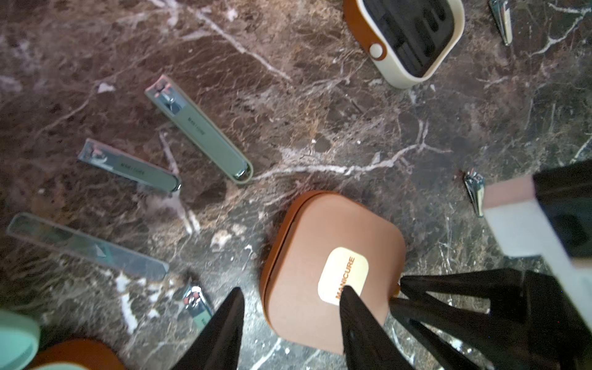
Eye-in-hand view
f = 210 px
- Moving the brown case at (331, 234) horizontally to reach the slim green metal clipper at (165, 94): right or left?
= left
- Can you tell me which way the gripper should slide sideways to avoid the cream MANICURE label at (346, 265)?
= left
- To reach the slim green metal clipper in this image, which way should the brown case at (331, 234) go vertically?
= up
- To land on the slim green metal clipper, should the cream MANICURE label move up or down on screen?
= up
